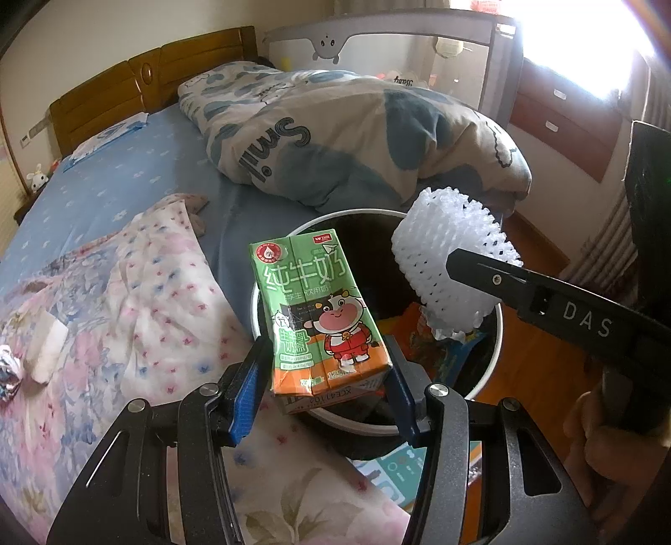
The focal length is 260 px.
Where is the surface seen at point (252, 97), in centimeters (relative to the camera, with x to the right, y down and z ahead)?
(-27.5, -69.4, 80.9)

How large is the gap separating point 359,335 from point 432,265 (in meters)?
0.074

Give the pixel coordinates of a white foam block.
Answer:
(45, 348)

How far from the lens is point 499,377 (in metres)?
0.728

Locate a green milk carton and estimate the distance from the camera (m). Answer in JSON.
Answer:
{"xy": [318, 310], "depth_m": 0.110}

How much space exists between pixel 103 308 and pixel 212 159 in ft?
1.494

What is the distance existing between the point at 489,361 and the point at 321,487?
0.144m

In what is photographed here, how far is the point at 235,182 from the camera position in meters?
0.478

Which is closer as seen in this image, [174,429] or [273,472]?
[174,429]

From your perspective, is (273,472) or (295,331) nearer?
(295,331)

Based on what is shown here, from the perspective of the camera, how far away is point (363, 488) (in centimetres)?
12.5

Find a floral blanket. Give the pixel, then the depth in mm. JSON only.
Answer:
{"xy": [139, 302], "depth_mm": 212}

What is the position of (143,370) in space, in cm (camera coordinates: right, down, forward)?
(-15.0, 8.0, 16.7)

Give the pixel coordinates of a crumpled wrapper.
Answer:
(8,372)

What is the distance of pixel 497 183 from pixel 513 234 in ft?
3.738

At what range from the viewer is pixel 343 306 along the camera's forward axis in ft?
0.359

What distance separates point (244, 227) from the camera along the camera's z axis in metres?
0.378

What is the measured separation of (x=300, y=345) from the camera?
0.330ft

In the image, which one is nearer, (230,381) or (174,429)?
(174,429)

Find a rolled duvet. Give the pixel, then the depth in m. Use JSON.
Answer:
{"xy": [357, 125], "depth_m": 0.322}

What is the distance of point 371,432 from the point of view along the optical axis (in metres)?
0.131

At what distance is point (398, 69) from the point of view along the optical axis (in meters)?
0.691
